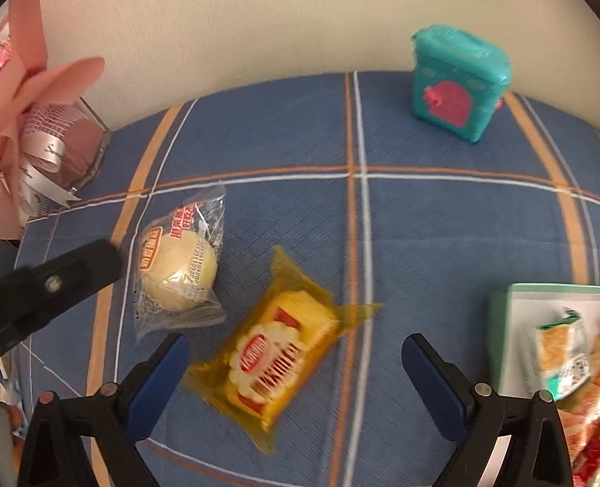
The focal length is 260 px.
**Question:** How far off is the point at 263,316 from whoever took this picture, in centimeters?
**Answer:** Somewhere near 11.7 cm.

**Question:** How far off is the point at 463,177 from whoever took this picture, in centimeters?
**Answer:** Somewhere near 16.8 cm.

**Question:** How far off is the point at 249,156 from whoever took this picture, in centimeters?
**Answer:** Somewhere near 21.0 cm.

